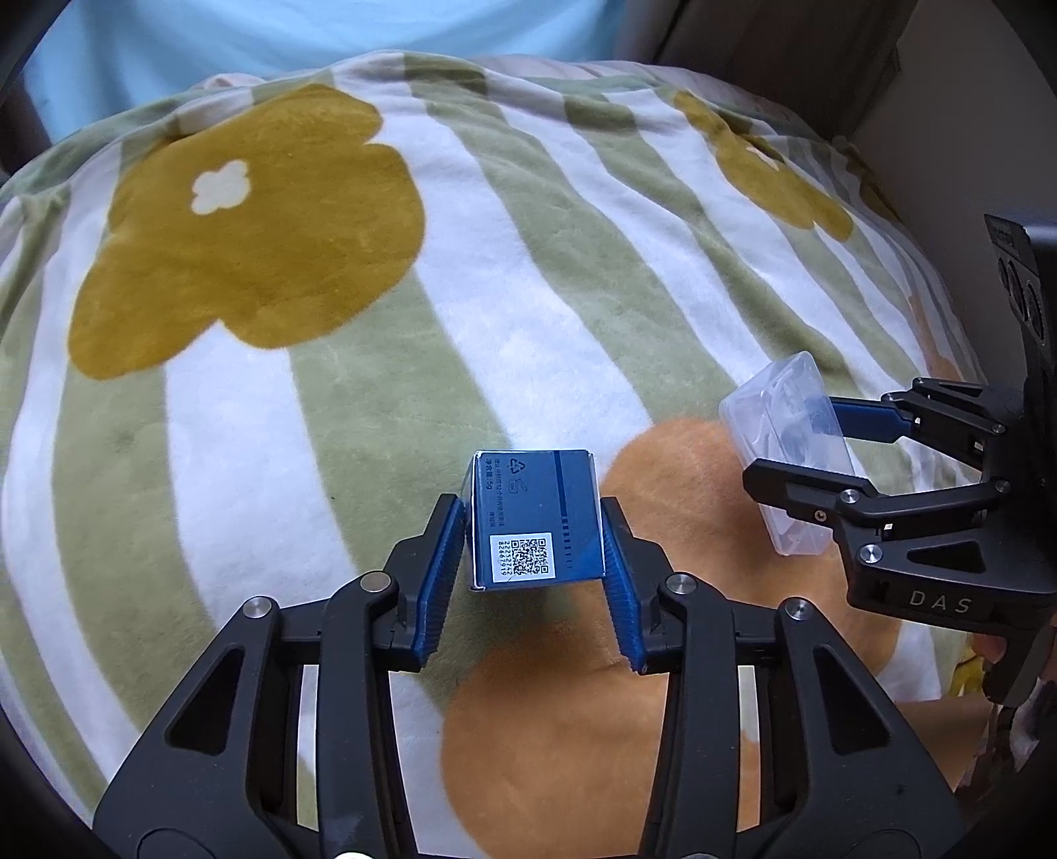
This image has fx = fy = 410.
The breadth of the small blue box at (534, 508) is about 3.5 cm.
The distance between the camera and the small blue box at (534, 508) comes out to 10.3 cm.
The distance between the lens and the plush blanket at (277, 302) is 16.8 cm.
